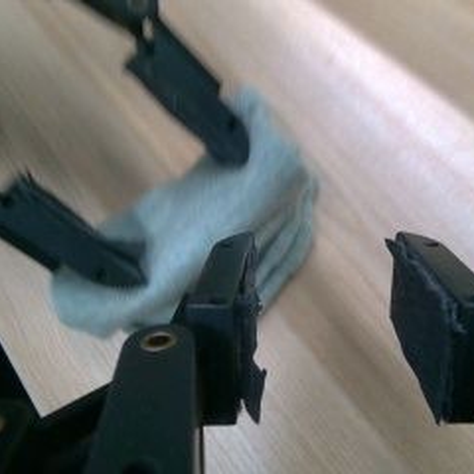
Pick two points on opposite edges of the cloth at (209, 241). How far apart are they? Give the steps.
Physical size ~ 6.7 cm
Edges: (123, 327), (298, 154)
Size in pixels = sqrt((298 - 123)**2 + (327 - 154)**2) = 246 px
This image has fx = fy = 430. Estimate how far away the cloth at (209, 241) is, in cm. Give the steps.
Depth = focal length * physical size / size in pixels = 430 * 6.7 / 246 = 11.7 cm
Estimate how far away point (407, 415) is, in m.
0.124
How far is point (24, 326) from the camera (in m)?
0.152
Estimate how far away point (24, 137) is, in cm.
17.8
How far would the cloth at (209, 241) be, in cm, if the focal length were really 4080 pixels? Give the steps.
Depth = focal length * physical size / size in pixels = 4080 * 6.7 / 246 = 111.1 cm
